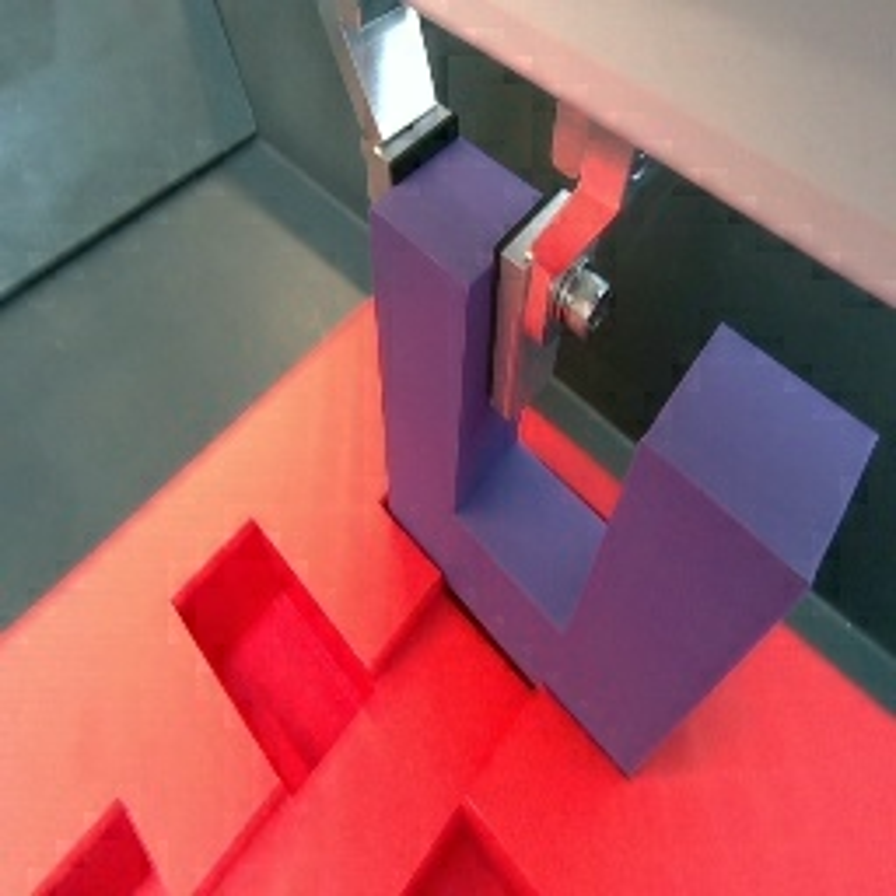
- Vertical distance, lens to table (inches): 8.7
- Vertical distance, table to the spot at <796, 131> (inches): 7.4
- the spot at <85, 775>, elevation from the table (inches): 2.1
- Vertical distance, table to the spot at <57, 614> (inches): 2.1
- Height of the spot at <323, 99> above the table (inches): 1.8
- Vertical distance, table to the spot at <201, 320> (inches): 0.0
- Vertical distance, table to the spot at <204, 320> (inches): 0.0
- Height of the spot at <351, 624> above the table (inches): 2.1
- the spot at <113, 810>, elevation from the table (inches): 2.0
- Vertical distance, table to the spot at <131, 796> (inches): 2.1
